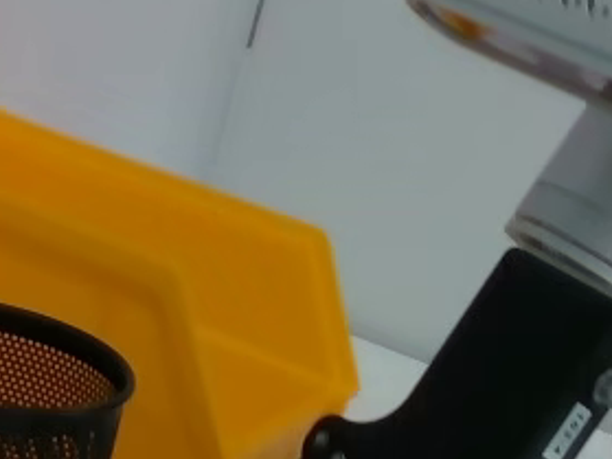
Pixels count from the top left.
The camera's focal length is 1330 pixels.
### Judging by depth only, is point column 308, row 49 nearer to the viewer than point column 279, row 227? (yes/no)
No.

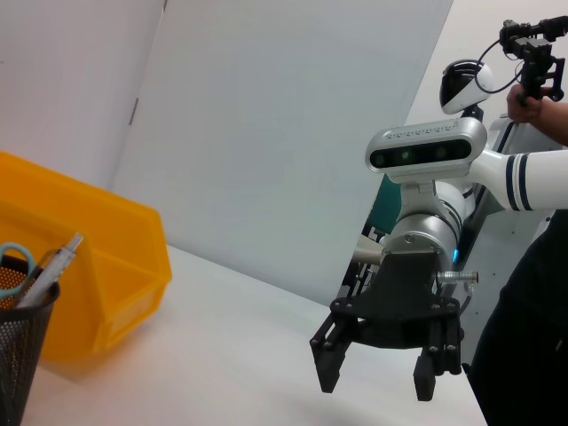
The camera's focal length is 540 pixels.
### Judging by depth only, is point column 198, row 343 nearer to the viewer than the yellow bin located at column 98, row 275? (yes/no)
No.

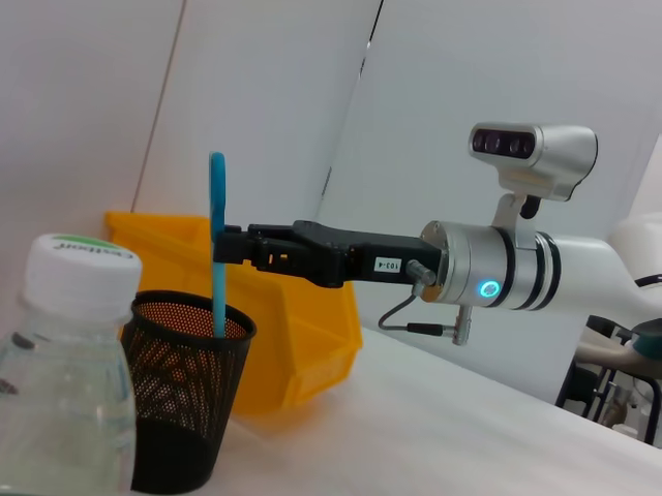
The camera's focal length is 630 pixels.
### Judging by depth only, is point column 248, row 200 nearer to the viewer than the pen holder located at column 186, row 413? (yes/no)
No.

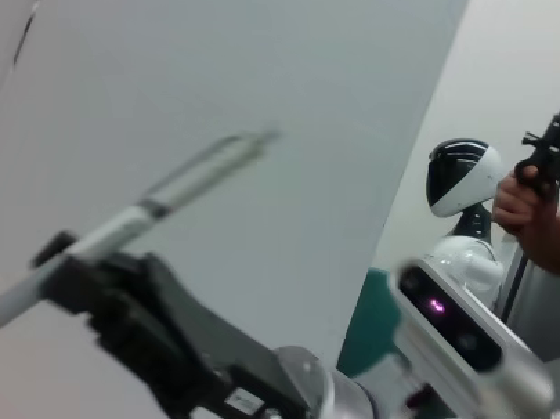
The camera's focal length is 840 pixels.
### Judging by depth only, is point column 91, row 199 nearer to the viewer than point column 463, row 87? (yes/no)
Yes.

